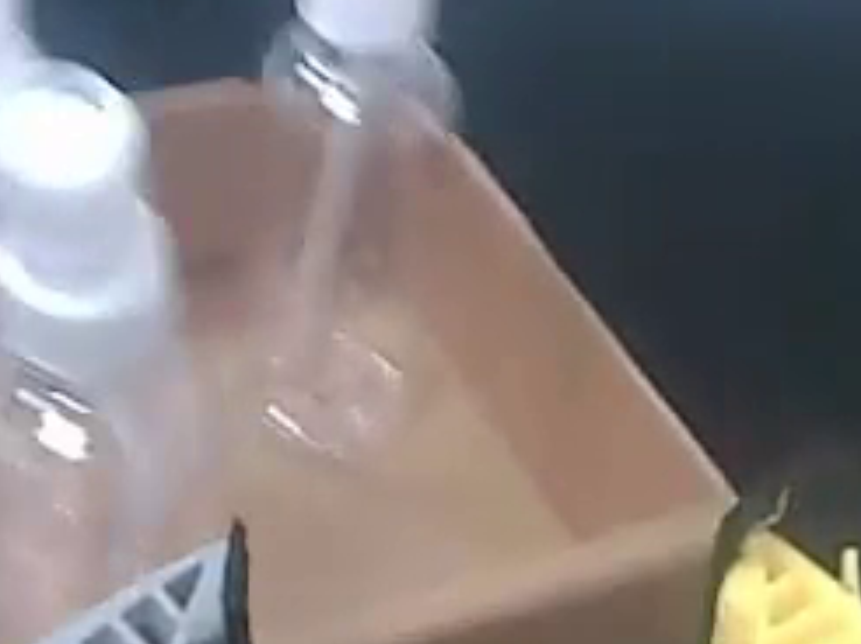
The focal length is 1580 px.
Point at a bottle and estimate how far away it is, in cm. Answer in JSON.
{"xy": [355, 75], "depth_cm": 30.0}
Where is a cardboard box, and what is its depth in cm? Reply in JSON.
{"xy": [470, 596], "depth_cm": 27.5}
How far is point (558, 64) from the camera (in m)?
0.497
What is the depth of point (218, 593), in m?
0.122
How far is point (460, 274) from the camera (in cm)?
36.4
